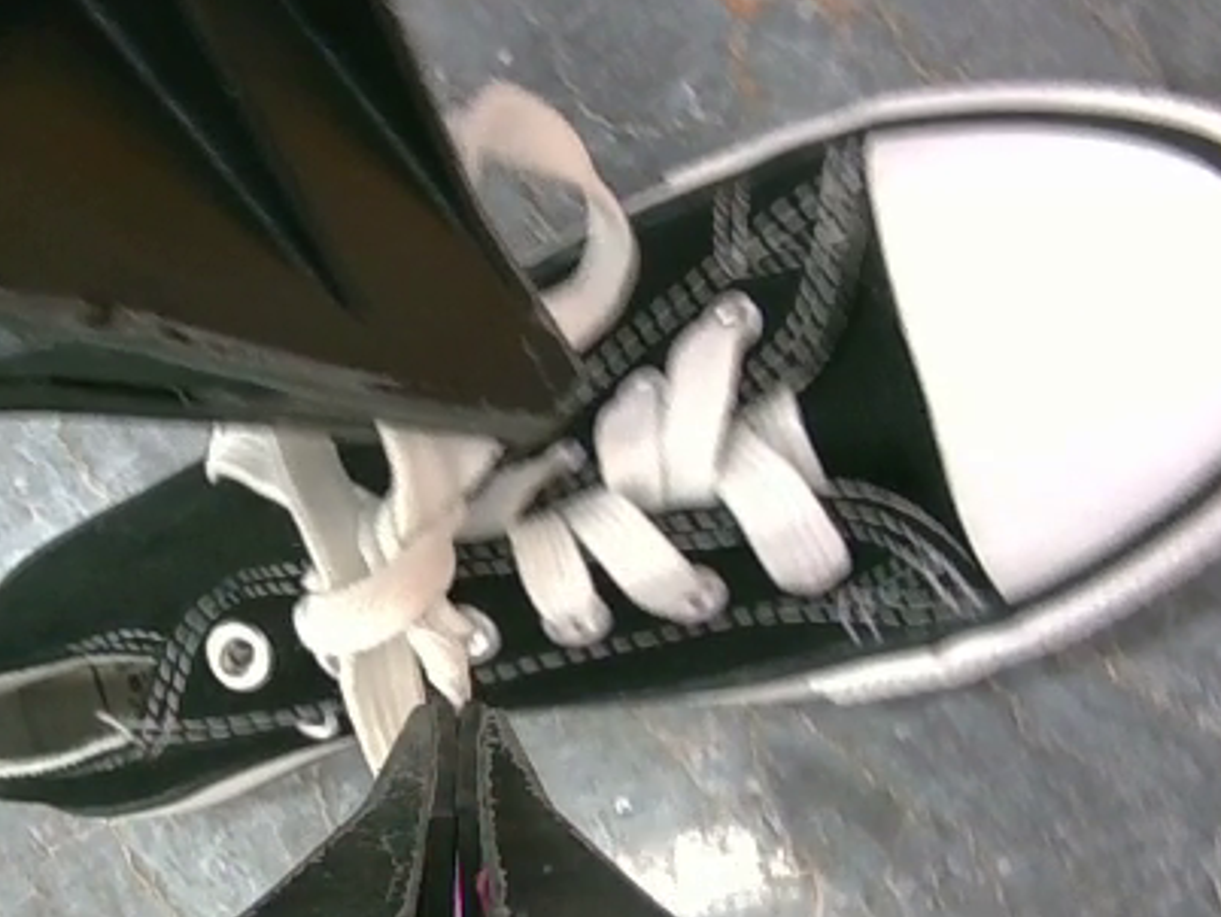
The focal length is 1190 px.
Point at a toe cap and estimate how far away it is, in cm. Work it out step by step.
Location: (1094, 296)
Edge pixels: (1044, 125), (1160, 521)
Apparent span = √((1160 − 1044)² + (521 − 125)²) = 413 px
Real span ≈ 5.6 cm
Depth = focal length × real span / apparent span = 1190 × 5.6 / 413 = 16.1 cm
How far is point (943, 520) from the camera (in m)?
0.161
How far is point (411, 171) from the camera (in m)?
0.139
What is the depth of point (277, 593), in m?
0.176
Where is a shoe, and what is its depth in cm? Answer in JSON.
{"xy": [958, 365], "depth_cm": 15.9}
